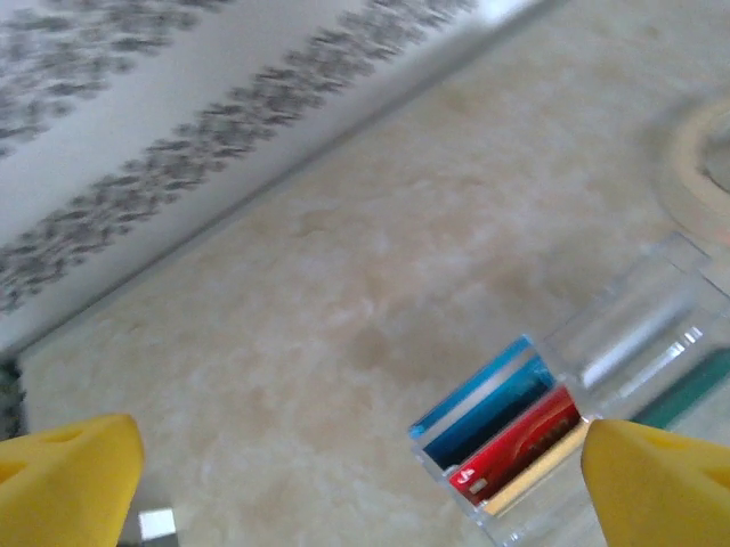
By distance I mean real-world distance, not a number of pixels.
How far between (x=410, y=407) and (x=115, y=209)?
336 mm

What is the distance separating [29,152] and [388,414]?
357 mm

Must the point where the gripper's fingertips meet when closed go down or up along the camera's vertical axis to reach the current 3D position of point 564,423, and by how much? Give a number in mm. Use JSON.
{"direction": "down", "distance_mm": 52}

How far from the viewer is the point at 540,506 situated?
31.0cm

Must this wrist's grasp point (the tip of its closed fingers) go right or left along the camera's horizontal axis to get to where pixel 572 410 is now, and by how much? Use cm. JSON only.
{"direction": "right", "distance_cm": 12.5}

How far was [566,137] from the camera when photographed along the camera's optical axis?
40.5cm

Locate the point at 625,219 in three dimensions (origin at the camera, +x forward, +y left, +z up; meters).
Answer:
(0.364, -0.219, 0.047)

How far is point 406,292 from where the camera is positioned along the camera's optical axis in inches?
15.60

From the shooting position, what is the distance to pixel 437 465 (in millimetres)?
260

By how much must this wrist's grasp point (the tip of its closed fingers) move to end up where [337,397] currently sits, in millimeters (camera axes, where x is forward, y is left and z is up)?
(287, 18, -67)

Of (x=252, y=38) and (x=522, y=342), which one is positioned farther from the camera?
(x=252, y=38)

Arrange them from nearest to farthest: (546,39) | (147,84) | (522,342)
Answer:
(522,342)
(147,84)
(546,39)

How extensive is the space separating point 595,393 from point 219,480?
1.003ft

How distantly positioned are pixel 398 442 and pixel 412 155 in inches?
10.60

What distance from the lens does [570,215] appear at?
378 mm

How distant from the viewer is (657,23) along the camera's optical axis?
0.420 m

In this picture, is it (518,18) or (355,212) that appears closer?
(355,212)

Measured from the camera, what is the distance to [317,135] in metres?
0.481

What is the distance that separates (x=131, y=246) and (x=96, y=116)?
6.41 inches

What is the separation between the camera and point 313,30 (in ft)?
1.259

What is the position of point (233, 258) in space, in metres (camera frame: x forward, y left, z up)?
(0.466, 0.129, 0.020)

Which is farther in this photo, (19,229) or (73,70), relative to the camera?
(19,229)

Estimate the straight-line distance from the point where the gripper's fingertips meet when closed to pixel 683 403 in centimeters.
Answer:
24.6

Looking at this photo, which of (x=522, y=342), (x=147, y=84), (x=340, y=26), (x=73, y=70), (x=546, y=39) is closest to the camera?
(x=522, y=342)

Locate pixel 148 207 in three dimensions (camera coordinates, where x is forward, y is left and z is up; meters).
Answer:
(0.454, 0.212, 0.071)

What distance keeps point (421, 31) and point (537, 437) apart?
1.247 ft

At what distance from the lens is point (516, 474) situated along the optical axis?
0.879 ft
